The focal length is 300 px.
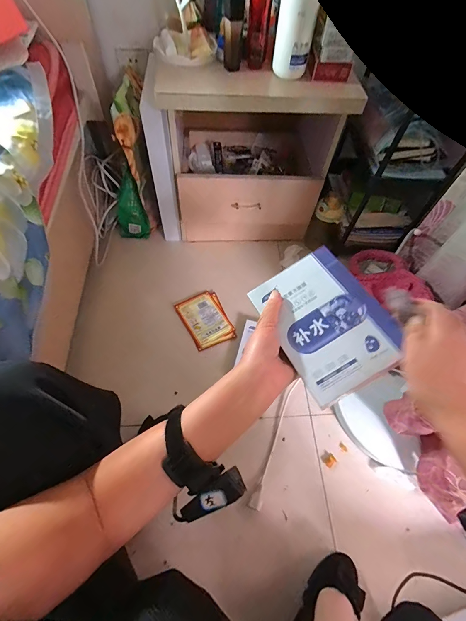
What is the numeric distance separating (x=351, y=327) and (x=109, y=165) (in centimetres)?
89.0

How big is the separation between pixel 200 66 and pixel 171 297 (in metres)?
0.699

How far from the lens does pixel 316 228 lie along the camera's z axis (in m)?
0.958

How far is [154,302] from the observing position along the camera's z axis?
1140 mm

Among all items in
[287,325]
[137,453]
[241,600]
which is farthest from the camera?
[241,600]

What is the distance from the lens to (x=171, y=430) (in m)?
0.335

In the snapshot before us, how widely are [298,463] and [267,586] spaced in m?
0.229

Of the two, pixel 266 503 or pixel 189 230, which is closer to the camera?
pixel 266 503

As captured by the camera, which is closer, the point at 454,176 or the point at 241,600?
the point at 241,600

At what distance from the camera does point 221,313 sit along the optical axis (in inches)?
34.10

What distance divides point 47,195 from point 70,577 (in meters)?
0.561

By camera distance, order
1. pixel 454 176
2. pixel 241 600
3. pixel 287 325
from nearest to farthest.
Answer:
pixel 287 325 < pixel 241 600 < pixel 454 176

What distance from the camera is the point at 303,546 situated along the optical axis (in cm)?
61.8

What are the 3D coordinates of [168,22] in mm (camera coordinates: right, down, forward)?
(-166, -741, 783)

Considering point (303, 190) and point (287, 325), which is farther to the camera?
point (303, 190)

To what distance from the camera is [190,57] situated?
2.224 feet

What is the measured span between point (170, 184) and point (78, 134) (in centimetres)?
22.9

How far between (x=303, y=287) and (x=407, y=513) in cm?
59.4

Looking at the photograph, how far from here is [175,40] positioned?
680mm

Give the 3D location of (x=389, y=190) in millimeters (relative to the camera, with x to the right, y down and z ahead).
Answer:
(437, -334, 847)

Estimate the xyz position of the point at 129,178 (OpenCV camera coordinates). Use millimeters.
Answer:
(-285, -365, 839)

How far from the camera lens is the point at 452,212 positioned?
2.442 feet

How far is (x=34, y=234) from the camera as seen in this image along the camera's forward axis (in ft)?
1.567
